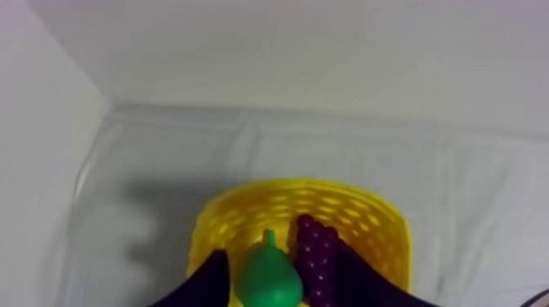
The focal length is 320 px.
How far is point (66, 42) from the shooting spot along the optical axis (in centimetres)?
34.6

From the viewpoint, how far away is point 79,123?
1.391 ft

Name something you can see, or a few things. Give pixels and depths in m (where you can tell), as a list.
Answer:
- basket (367, 220): 0.286 m
- pear (270, 282)
- grapes (317, 253)

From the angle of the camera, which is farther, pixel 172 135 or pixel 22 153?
pixel 172 135

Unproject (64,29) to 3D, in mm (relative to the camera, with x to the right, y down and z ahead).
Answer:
(-274, -167, 323)

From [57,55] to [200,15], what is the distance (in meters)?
0.224

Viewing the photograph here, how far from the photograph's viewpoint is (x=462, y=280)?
1.058 feet

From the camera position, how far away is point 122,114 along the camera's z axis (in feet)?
1.485

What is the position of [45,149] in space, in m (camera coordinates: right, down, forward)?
(-0.316, -0.010, 0.353)

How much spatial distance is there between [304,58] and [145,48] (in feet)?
0.679

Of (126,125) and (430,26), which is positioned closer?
(430,26)

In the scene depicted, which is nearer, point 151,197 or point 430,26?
point 430,26

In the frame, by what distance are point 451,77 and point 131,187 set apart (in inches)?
17.93

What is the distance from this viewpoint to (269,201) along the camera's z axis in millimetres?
292

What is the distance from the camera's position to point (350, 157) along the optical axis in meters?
0.390

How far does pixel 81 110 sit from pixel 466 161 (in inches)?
22.54

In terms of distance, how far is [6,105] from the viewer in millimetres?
274

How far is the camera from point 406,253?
0.815 ft
